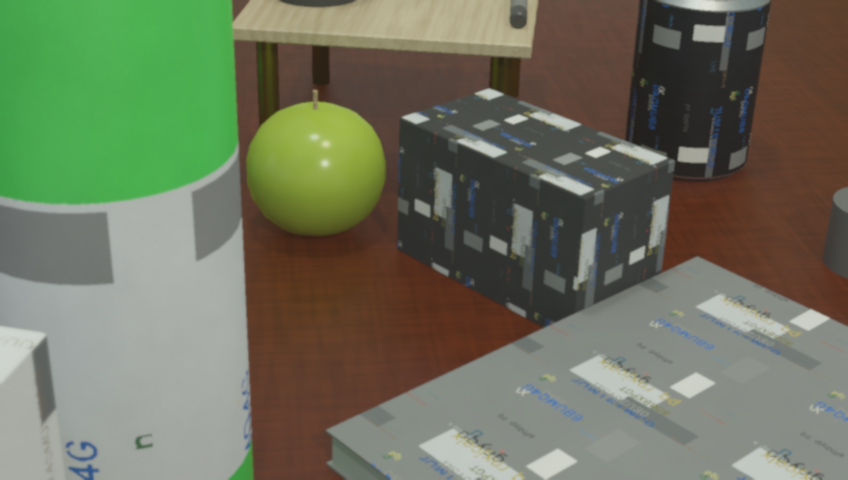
> The box at (529, 204) — depth (centimeters)? A rough figure will do. Reply in plain English.
In camera coordinates, the box at (529, 204) has a depth of 60cm.
> Tell me which of point (693, 98) and point (485, 229) sits nearer to the lens. Reply in plain English.
Measured from the camera, the closer of point (693, 98) and point (485, 229) is point (485, 229).
> Please report the distance between the lens and point (715, 119). Answer in centimeters. A rough figure will do. Reply in plain English.
The distance between the camera and point (715, 119) comes out to 74cm.
> How far away does point (391, 117) sit from the point where this was shot (centimeters)? A rough figure will do. Reply in plain English.
The distance from the camera to point (391, 117) is 84cm.
> What distance separates point (647, 298) from the camera (centimeters)? A rough figure will do. Reply in plain English.
Looking through the camera, point (647, 298) is about 61cm away.
> Q: distance between the box at (529, 204) and point (647, 298) (centimeters)? A rough figure will do. Reply in plain English.
Between the box at (529, 204) and point (647, 298), the distance is 7cm.
